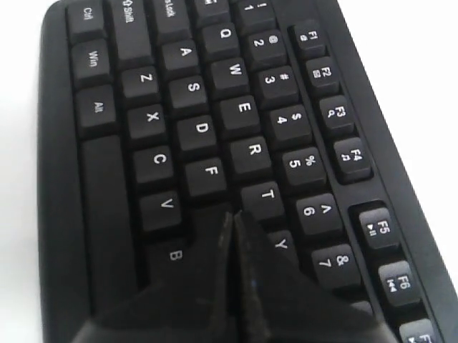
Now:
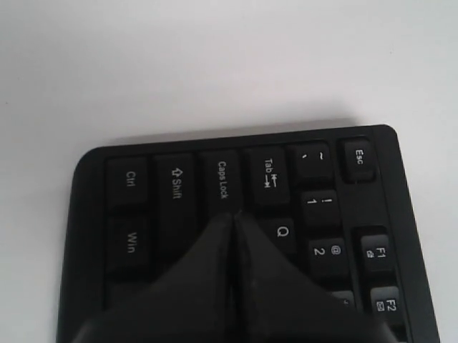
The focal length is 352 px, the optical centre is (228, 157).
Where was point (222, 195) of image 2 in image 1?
[169, 13]
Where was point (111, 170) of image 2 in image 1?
[71, 11]
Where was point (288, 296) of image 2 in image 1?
on the gripper
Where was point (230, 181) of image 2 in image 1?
[175, 4]
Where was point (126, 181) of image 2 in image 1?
[84, 16]
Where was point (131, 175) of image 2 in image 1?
[88, 11]
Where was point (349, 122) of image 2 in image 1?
out of view
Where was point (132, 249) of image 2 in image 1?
[94, 64]
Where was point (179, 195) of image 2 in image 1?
[132, 19]
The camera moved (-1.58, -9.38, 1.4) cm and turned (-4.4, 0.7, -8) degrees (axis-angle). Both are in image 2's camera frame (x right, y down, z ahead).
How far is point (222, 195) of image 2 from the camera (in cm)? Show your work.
Same point in image 1: (169, 13)
Lens distortion: small
Without the rotation = (169, 13) rotated by (4.4, -0.7, 8) degrees = (186, -27)
Shift in y = -27 − 195 = -222 px
Pixels from centre = -27 − 157 = -184 px
Depth = (focal length × move down − pixels from centre × move ahead) ÷ shift = (352 × (-9.38) − (-184) × 1.4) ÷ (-222) = (-3301.76 − (-257.6)) ÷ (-222) = -3044.16 ÷ (-222) = 13.7 cm
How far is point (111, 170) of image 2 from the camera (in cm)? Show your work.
Same point in image 1: (71, 11)
Lens distortion: small
Without the rotation = (71, 11) rotated by (4.4, -0.7, 8) degrees = (84, -45)
Shift in y = -45 − 170 = -215 px
Pixels from centre = -45 − 157 = -202 px
Depth = (focal length × move down − pixels from centre × move ahead) ÷ shift = (352 × (-9.38) − (-202) × 1.4) ÷ (-215) = (-3301.76 − (-282.8)) ÷ (-215) = -3018.96 ÷ (-215) = 14.0 cm
